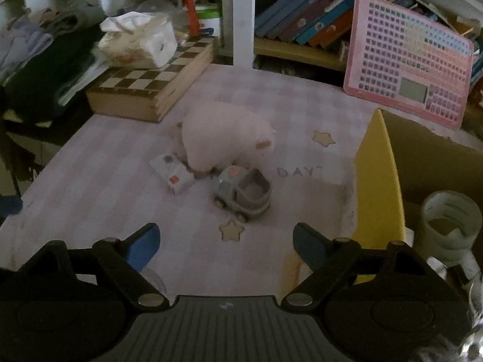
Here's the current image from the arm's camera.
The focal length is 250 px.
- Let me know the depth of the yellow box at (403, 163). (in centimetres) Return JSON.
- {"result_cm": 23}
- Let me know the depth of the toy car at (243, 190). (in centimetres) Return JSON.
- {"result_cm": 25}
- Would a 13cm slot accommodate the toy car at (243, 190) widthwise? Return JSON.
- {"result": true}
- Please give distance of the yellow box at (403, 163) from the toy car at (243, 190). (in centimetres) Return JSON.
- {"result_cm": 18}
